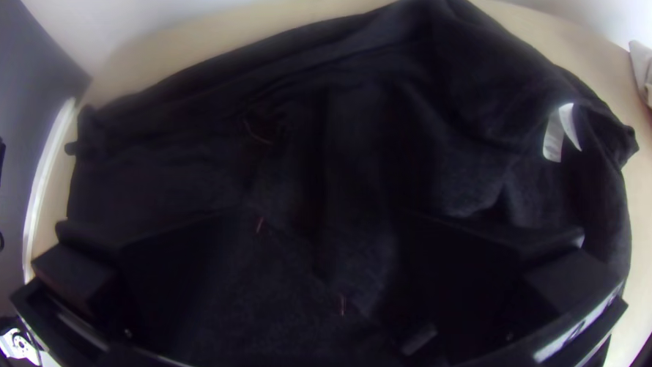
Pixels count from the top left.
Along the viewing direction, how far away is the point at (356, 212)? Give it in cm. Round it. 12 cm or so.
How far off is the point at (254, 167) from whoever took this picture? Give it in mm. 152 mm, roughly.
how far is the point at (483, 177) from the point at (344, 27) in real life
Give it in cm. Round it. The distance is about 13 cm.
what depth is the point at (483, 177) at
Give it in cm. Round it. I'd say 10 cm.
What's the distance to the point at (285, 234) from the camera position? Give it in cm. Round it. Estimated at 13 cm.
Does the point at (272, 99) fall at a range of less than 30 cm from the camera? yes
